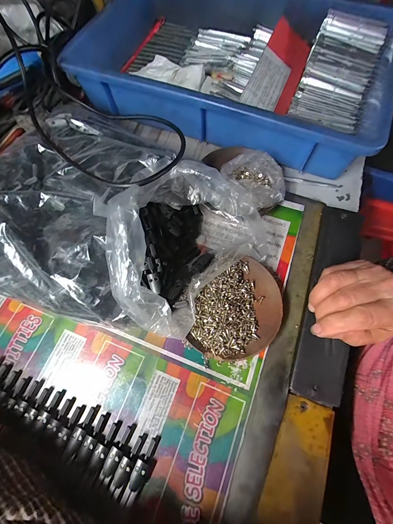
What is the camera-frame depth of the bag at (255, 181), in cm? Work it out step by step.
Opposite edges: (236, 156), (282, 201)
True size across the line of sight ≈ 8.4 cm
Size in pixels = √((282 - 236)² + (201 - 156)²) = 64 px
Focal length ≈ 240 px
Distance from the camera = focal length · true size / size in pixels = 240 · 8.4 / 64 = 31.5 cm
